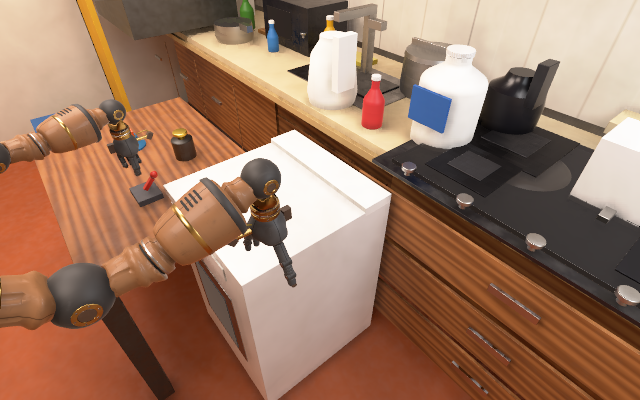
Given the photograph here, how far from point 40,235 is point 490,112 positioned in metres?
2.731

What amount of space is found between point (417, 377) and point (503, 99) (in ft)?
4.142

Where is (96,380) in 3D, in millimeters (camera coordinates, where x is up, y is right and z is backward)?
(-830, -1027, -1680)

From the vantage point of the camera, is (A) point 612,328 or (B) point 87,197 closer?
(A) point 612,328

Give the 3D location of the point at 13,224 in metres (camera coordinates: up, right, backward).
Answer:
(-0.165, -2.067, -2.465)

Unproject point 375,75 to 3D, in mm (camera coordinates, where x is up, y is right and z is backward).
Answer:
(491, 219, -1441)

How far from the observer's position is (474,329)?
130.0 cm

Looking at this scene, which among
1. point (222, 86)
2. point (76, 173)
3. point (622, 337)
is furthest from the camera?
point (222, 86)

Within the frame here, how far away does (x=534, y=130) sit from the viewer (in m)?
1.473

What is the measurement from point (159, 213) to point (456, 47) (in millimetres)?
1209

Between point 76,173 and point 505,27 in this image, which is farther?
point 505,27

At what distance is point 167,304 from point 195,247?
159.7 cm

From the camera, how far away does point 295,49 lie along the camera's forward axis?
229.7 cm

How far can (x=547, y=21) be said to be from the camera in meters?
1.544

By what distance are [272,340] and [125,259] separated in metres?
0.852

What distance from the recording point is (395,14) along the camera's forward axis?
212.1 centimetres

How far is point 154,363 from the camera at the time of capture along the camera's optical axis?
145.2 centimetres

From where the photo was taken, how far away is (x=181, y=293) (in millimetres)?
2042

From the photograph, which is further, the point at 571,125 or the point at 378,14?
the point at 378,14

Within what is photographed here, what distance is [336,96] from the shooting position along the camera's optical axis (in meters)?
1.643

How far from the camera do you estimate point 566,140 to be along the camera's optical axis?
1.414 meters

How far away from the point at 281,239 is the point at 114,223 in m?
0.848

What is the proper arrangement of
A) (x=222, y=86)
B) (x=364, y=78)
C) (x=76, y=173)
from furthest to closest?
(x=222, y=86), (x=364, y=78), (x=76, y=173)
